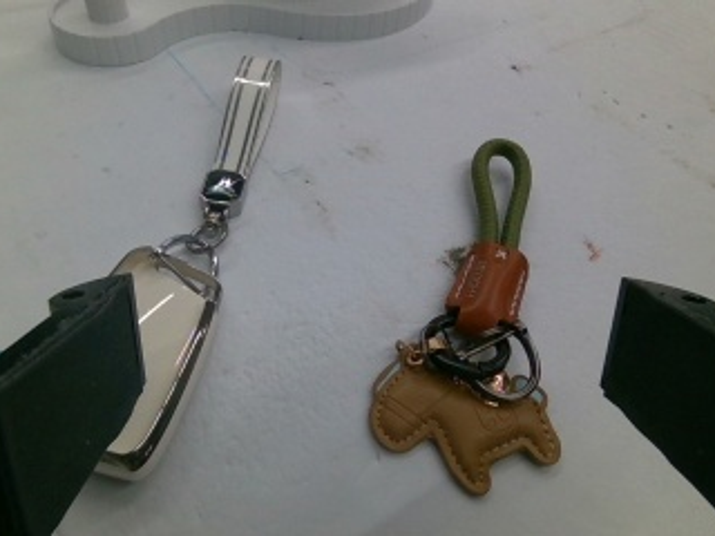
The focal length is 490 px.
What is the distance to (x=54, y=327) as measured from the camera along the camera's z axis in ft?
0.221

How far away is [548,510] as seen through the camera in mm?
142

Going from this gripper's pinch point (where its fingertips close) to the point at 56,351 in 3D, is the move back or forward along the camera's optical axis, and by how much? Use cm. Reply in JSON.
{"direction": "back", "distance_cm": 5.1}

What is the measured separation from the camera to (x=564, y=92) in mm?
280

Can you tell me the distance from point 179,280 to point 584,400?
0.457 feet

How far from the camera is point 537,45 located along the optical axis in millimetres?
310

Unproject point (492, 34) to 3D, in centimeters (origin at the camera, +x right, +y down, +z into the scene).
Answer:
(8.5, -14.8, 31.2)

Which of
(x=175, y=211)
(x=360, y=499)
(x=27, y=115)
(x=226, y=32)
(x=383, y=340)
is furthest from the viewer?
(x=226, y=32)

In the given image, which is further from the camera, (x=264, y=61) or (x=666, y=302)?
(x=264, y=61)

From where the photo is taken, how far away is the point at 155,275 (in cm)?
15.4

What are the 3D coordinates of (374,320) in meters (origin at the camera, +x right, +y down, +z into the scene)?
(0.006, 0.018, 0.172)

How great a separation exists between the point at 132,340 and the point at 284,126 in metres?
0.162

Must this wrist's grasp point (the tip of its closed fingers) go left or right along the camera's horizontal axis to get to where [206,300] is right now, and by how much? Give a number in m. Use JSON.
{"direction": "left", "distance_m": 0.050}

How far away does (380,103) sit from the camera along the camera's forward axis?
250 mm

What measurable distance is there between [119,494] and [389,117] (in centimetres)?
19.8

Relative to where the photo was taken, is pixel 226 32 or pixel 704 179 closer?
pixel 704 179

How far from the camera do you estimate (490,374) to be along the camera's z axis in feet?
0.494

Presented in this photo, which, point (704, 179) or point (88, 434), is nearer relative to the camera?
point (88, 434)

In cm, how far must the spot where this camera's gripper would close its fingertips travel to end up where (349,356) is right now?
5.3

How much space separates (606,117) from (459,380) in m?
0.195

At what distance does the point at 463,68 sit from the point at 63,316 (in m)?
0.266

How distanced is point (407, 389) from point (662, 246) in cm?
13.9

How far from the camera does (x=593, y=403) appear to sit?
165mm

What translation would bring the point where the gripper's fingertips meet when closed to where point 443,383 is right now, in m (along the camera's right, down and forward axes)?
(0.025, 0.029, 0.040)

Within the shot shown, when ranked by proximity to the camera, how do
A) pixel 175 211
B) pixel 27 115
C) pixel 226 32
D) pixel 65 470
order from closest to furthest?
pixel 65 470, pixel 175 211, pixel 27 115, pixel 226 32

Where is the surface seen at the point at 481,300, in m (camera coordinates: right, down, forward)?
(0.041, 0.011, 0.166)

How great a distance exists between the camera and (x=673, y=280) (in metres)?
0.204
